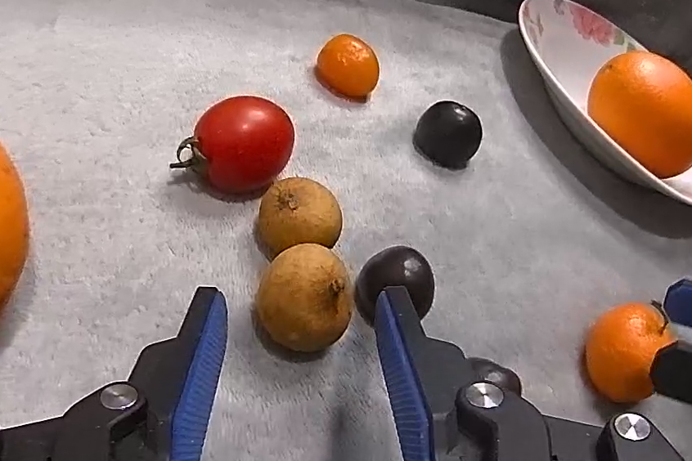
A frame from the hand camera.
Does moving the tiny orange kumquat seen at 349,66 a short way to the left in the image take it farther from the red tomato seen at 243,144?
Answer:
no
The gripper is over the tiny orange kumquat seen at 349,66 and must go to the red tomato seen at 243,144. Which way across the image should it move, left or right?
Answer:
left
